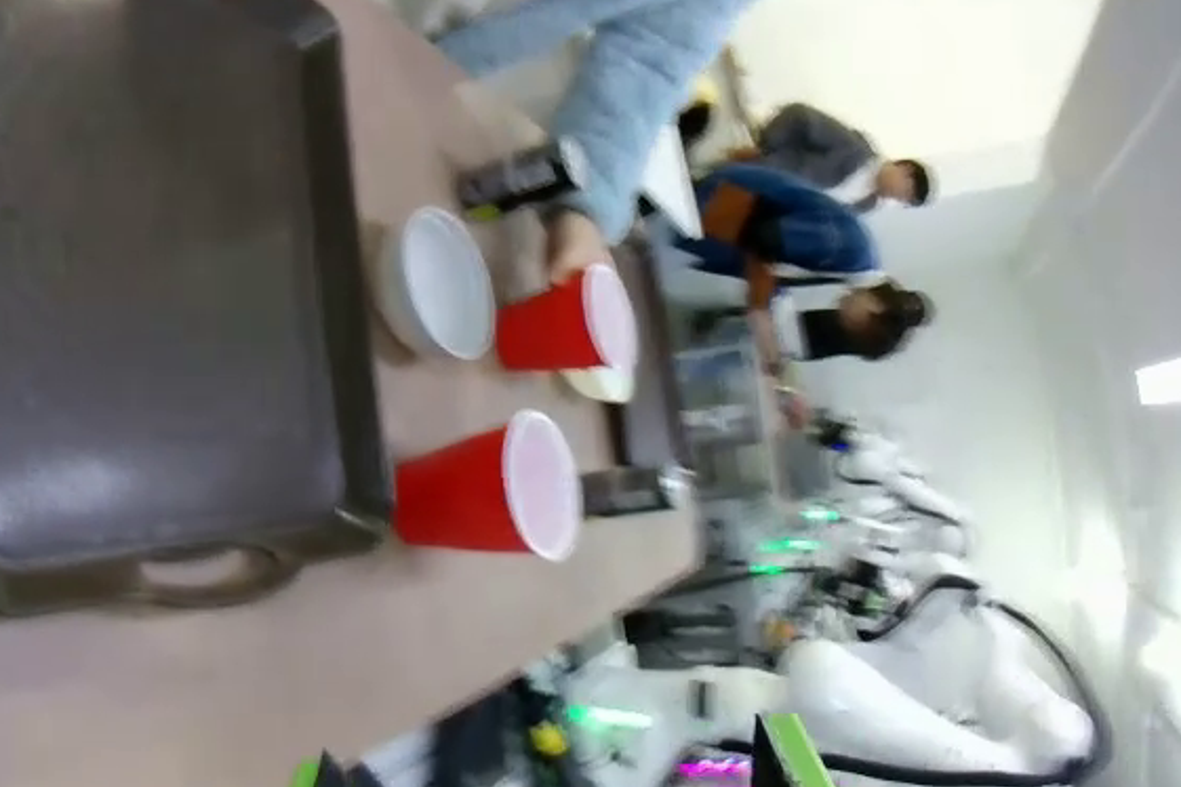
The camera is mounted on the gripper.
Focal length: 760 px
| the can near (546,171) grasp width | 5 centimeters |
